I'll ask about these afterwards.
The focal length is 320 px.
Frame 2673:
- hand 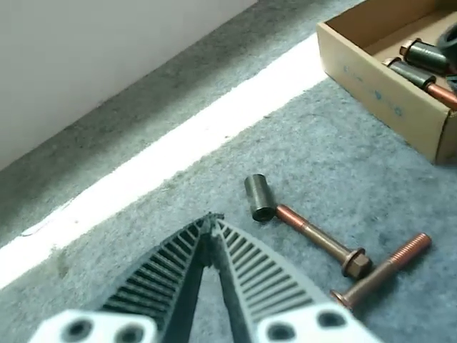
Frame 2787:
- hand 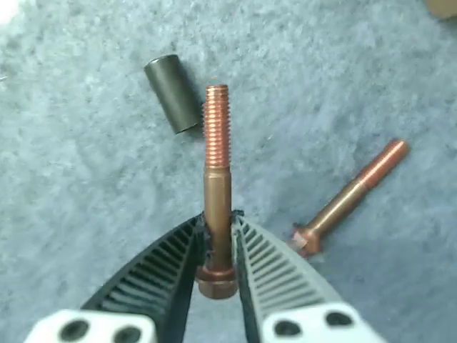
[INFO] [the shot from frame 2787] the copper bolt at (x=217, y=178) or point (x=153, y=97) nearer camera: the copper bolt at (x=217, y=178)
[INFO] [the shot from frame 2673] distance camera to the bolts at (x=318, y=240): 8.3 inches
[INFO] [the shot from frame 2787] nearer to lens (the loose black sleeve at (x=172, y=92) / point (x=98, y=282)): the loose black sleeve at (x=172, y=92)
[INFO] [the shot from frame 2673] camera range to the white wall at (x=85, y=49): 15.8 inches
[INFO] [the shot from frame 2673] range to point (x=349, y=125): 10.7 inches
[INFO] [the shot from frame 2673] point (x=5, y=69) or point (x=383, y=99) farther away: point (x=5, y=69)
